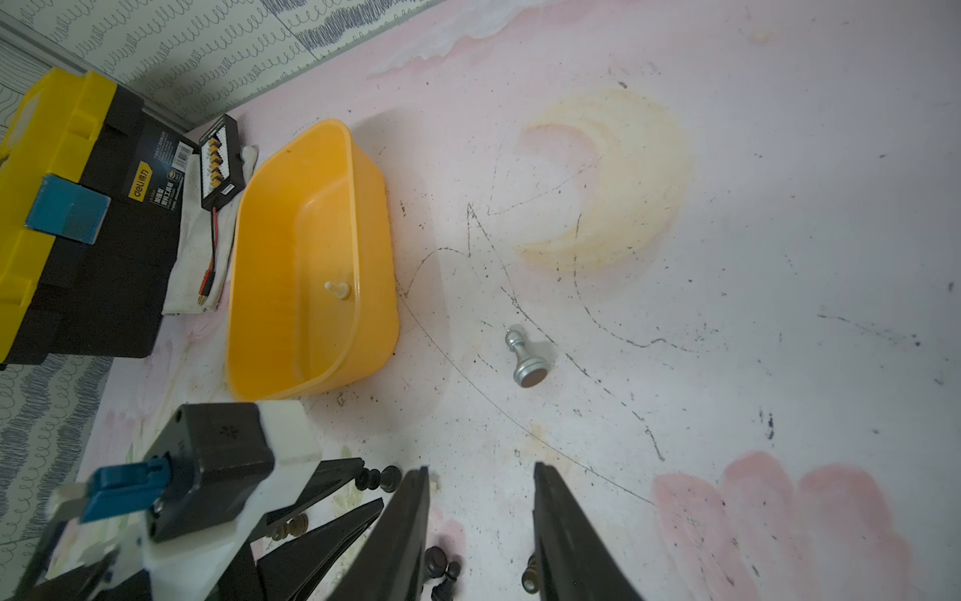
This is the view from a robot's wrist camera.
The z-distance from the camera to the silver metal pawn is 22.6cm.
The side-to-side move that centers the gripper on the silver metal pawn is 3.7cm right.
